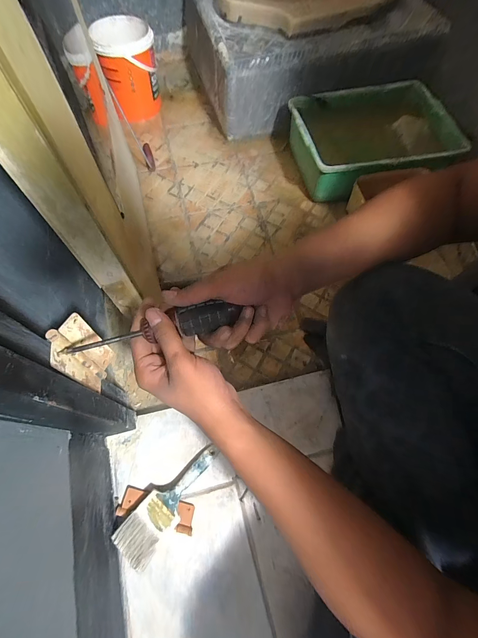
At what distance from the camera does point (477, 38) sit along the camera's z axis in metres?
0.738

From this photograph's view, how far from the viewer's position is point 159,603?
373 millimetres

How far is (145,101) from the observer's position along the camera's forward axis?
0.903 metres

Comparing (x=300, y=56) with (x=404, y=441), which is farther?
(x=300, y=56)

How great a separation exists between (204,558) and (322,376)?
35.9cm

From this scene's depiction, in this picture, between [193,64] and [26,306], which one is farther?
[193,64]

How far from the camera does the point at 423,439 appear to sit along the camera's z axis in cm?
31.7

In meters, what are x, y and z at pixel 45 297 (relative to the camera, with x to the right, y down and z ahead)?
(-0.262, -0.027, 0.354)

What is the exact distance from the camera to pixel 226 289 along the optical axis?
0.282 m

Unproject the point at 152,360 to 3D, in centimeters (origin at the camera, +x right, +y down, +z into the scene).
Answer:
(-9.5, 4.6, 28.8)

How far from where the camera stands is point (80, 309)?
0.478 m

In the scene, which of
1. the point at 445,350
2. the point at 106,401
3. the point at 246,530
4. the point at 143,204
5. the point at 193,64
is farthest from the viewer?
the point at 193,64

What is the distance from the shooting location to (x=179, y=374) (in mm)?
258

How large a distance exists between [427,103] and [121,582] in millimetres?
1258

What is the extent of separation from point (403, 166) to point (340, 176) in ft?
0.487

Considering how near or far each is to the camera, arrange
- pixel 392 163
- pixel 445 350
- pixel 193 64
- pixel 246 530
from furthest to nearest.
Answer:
1. pixel 193 64
2. pixel 392 163
3. pixel 246 530
4. pixel 445 350

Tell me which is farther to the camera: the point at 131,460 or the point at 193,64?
the point at 193,64

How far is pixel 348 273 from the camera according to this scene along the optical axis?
34.7 centimetres

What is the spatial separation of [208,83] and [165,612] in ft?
4.227

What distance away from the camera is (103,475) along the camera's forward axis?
1.337 ft

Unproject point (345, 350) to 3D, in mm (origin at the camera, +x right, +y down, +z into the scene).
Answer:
(133, 43, 358)

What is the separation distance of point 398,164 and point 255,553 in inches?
33.58

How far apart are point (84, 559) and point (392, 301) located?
1.608 feet
